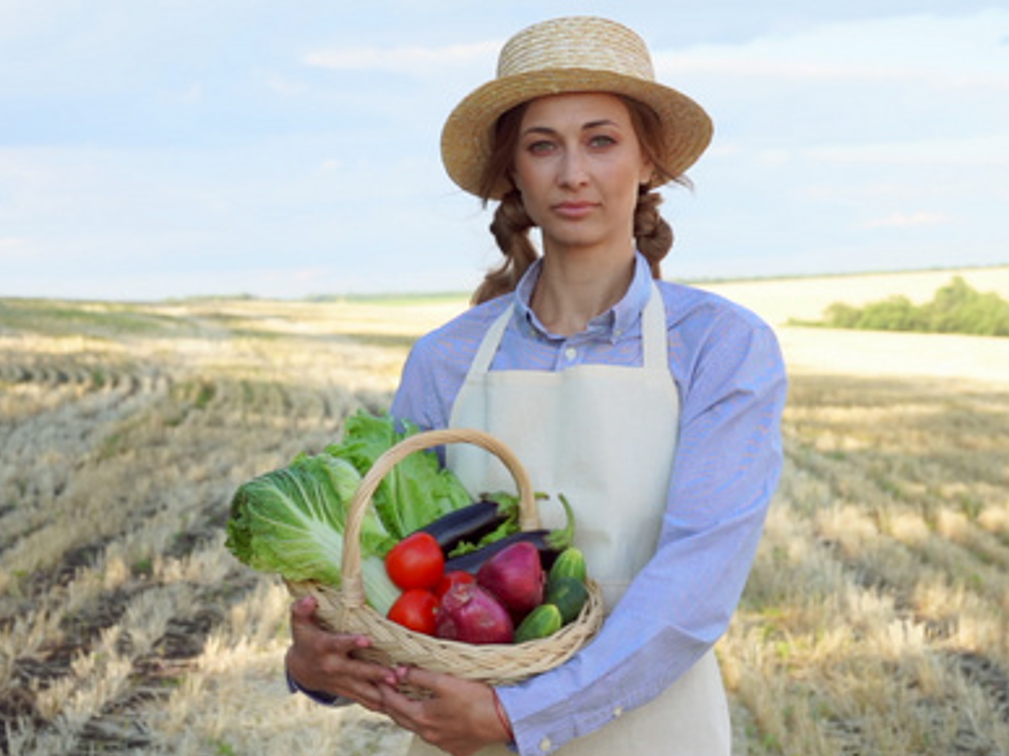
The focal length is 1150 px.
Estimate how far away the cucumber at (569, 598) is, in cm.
216.2
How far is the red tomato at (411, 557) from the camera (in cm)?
224.2
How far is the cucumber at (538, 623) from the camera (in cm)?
208.8
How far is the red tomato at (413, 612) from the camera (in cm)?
213.9
